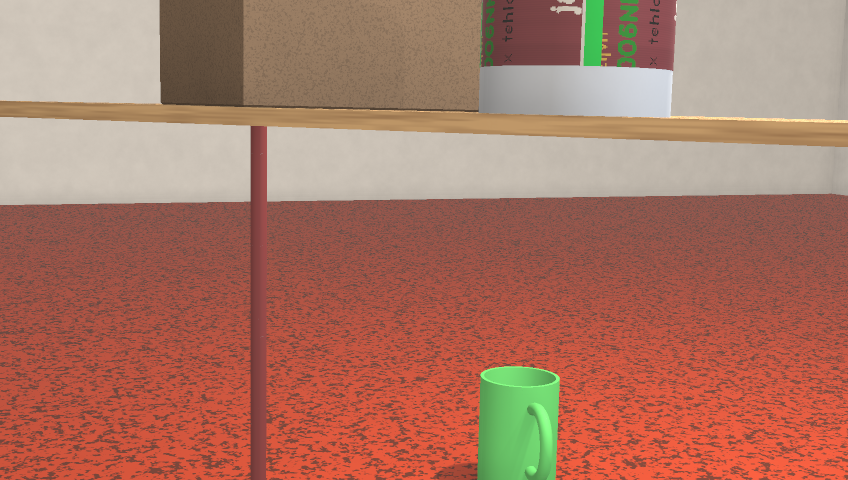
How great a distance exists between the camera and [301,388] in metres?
1.123

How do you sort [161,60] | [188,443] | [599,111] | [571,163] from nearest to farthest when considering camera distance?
1. [599,111]
2. [161,60]
3. [188,443]
4. [571,163]

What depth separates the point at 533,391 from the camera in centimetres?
80.8

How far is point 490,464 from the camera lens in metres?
0.825

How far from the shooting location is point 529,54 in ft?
1.022

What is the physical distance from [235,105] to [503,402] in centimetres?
50.0

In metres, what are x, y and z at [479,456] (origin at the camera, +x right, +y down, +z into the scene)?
(0.046, 0.180, 0.841)

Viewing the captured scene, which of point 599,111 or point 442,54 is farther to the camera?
point 442,54

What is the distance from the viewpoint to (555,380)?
0.829m

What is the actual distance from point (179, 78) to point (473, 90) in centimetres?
12.3

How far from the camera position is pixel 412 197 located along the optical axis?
3440mm

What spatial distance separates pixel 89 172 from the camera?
9.961 feet

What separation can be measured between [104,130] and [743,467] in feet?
8.286

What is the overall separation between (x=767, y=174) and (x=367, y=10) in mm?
3879

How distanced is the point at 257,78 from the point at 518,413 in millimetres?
510

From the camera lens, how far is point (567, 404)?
1.086m

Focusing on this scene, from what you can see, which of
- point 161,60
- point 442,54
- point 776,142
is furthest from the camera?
point 161,60

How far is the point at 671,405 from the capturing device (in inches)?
42.95

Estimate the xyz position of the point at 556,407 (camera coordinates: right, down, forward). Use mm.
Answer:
(108, 137, 827)

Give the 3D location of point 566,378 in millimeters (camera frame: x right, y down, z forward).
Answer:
(168, 163, 1191)

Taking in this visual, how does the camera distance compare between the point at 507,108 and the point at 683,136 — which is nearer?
the point at 683,136

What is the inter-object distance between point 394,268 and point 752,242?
40.08 inches
